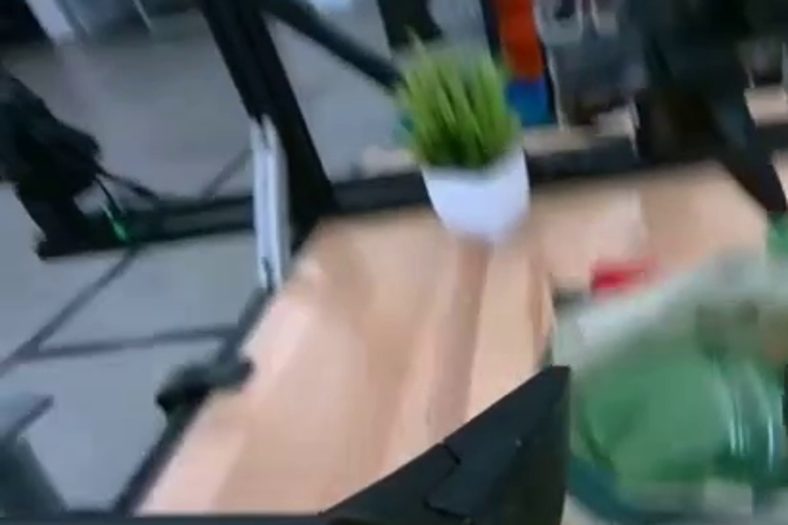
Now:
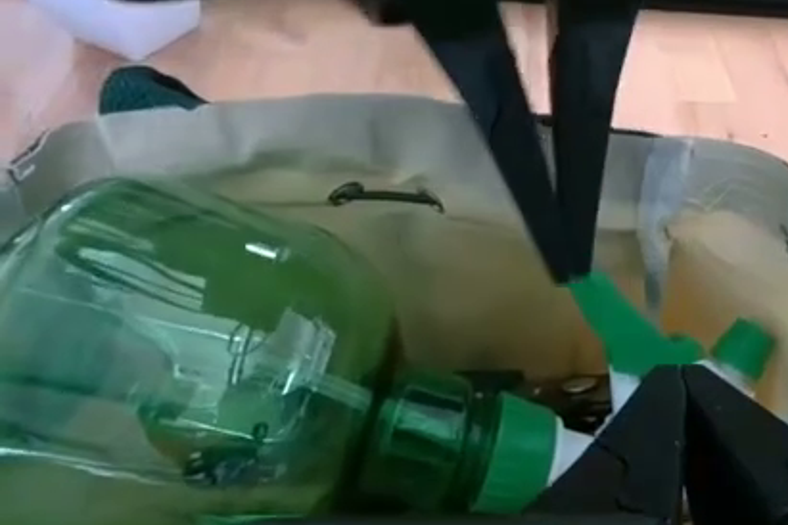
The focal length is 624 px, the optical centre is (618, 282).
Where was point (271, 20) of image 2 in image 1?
[566, 205]
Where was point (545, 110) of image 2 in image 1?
hidden
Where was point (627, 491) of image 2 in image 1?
on the gripper
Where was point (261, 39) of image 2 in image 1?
[565, 216]
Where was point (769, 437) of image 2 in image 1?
on the gripper
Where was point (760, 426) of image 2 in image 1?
on the gripper
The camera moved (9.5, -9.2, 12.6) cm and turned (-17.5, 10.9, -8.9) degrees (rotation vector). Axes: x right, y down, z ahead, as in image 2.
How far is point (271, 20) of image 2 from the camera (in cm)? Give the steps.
Same point in image 1: (566, 205)
Lens distortion: small
With the camera's turn undone = (566, 205) rotated by (17.5, -10.9, 8.9) degrees = (462, -28)
Disparity in x = 462 - 271 = 191 px
Pixels from centre = 462 - 618 = -156 px
Depth = (focal length * move right - pixels from centre * move ahead) / disparity = (624 * 9.5 - (-156) * 12.6) / 191 = (5928 - (-1965.6)) / 191 = 7893.6 / 191 = 41.3 cm
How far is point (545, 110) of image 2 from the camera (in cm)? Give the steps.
Same point in image 1: hidden, so can't triangulate
Depth by eye: about 38.3 cm
